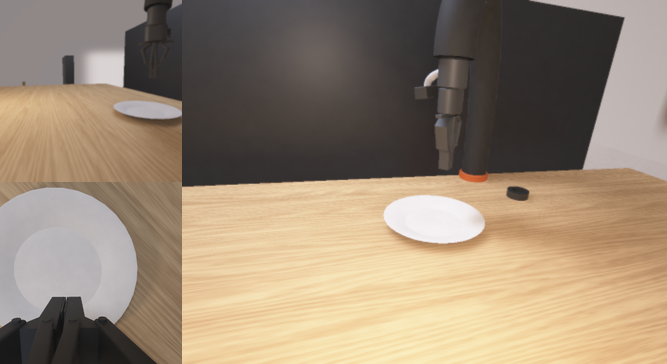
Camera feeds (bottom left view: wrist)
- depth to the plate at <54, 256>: 0.25 m
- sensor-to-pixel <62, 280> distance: 0.26 m
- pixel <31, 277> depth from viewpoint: 0.25 m
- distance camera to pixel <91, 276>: 0.26 m
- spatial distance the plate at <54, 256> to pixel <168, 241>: 0.16 m
